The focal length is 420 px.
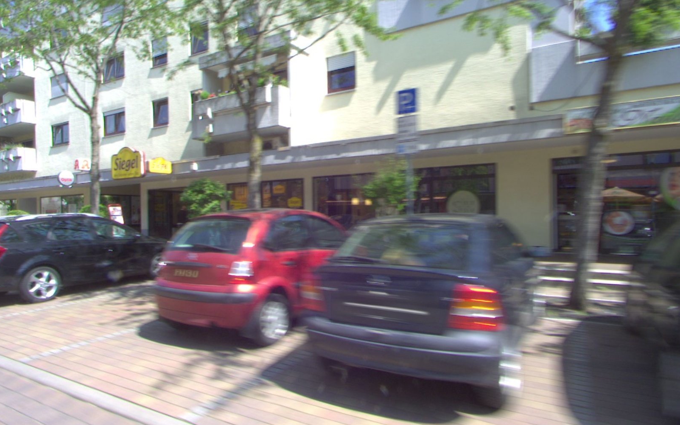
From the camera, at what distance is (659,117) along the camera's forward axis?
8.21 meters

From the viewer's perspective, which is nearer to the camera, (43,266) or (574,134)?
(43,266)

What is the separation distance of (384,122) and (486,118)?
10.2 ft

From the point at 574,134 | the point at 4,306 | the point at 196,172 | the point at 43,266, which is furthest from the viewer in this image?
the point at 196,172

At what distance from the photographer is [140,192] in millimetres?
24325

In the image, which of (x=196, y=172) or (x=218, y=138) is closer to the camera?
(x=196, y=172)

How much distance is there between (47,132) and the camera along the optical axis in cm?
2406

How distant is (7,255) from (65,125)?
2024 cm

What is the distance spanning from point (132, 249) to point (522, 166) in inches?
392

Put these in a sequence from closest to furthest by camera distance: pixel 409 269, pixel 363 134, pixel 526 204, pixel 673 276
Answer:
1. pixel 409 269
2. pixel 673 276
3. pixel 526 204
4. pixel 363 134

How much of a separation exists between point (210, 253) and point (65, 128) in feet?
79.4

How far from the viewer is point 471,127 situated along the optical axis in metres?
12.1

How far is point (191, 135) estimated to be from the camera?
17.9m

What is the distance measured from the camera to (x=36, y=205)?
86.9 ft

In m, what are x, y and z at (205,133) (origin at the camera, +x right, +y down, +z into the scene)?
(-4.94, -2.76, 15.08)

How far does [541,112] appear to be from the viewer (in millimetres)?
11215

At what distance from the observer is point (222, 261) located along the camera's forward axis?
443 centimetres

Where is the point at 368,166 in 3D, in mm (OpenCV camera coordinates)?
(940, -1462, 13709)

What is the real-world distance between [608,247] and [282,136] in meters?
10.7

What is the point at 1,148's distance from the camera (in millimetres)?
27981

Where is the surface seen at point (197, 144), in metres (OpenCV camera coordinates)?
(-6.15, -2.82, 17.71)

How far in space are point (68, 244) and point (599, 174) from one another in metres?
8.86

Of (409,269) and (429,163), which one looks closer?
(409,269)
